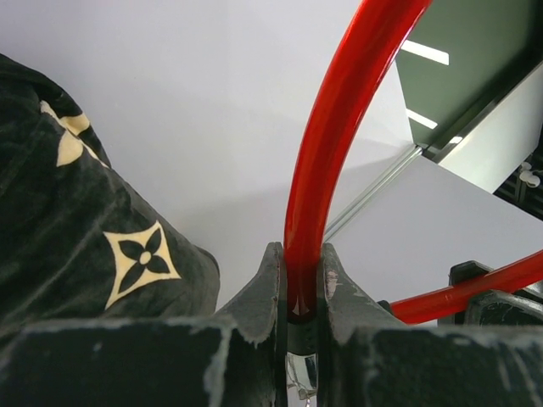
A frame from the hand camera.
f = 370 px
> Where along the depth axis is the spot at pixel <386, 201>, counting from the camera? In centimeters, please.
111.7
> The spot at pixel <542, 175> closer than 100 cm to the lens?
No.
> How far is the spot at pixel <19, 314> from me, looking through this camera? In centimeters, please.
45.1
> Depth comparison between the spot at pixel <23, 47> and the spot at pixel <441, 170>: which is farther?
spot at pixel <441, 170>
> What's the depth of the spot at pixel <415, 97> in this frame? In centimeters, please.
134.9
> How far back from the lens is the spot at pixel <376, 136>? In centimeters, please.
103.5
> Give me the direct distance from the spot at pixel <415, 97> to the spot at pixel <19, 314>. In centimeters, please.
133.8
